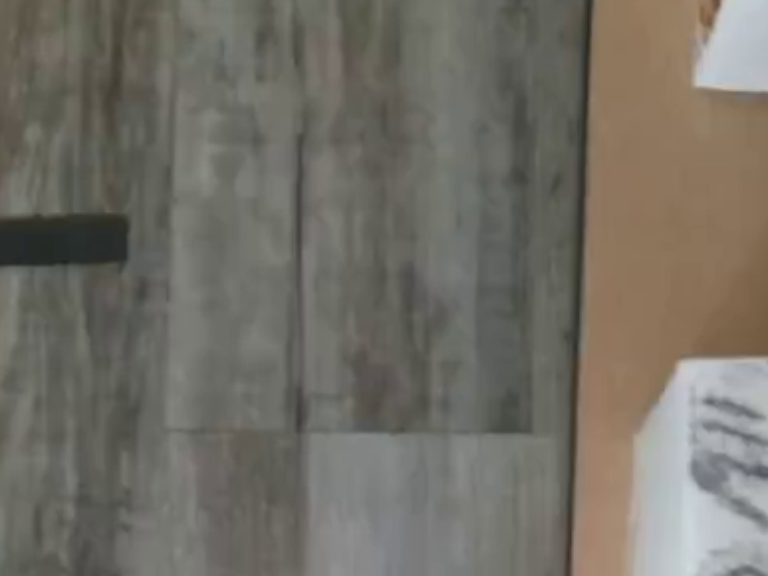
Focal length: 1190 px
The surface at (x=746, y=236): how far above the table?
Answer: Around 0.0 centimetres.
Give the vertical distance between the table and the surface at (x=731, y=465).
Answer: Around 18.4 centimetres.
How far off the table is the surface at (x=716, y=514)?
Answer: Around 18.4 centimetres.
